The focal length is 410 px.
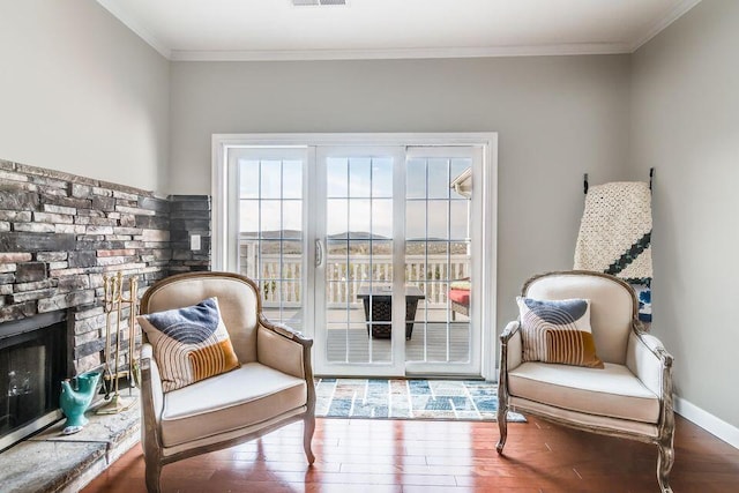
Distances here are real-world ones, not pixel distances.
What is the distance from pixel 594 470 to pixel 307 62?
3.22 metres

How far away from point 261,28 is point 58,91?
4.39 ft

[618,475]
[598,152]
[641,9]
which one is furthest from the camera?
[598,152]

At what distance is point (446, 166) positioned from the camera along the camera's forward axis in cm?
320

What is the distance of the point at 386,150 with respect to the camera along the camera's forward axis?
125 inches

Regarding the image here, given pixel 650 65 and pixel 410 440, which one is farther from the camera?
pixel 650 65

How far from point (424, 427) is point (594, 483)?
90cm

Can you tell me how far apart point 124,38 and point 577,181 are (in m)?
3.37

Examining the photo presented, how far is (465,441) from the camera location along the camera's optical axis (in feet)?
7.48

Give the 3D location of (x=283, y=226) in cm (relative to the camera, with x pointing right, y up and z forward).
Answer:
(-69, 16, 327)

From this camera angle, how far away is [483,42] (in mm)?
3025

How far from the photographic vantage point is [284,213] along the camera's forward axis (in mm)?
3273

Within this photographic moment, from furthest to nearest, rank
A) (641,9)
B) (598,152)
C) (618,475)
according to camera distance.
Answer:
(598,152) → (641,9) → (618,475)

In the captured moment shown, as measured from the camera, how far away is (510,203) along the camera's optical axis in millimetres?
3125

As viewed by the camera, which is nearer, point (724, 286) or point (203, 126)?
point (724, 286)

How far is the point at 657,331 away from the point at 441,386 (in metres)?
1.55

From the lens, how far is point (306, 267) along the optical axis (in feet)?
10.6

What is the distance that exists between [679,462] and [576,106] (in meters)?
2.40

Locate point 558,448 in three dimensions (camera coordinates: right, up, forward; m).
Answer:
(1.03, -1.10, 2.21)

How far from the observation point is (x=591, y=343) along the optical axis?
223cm

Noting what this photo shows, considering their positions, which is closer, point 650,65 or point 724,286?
point 724,286

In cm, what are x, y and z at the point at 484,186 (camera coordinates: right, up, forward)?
(89, 46, 312)

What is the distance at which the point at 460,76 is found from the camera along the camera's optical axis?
3125mm
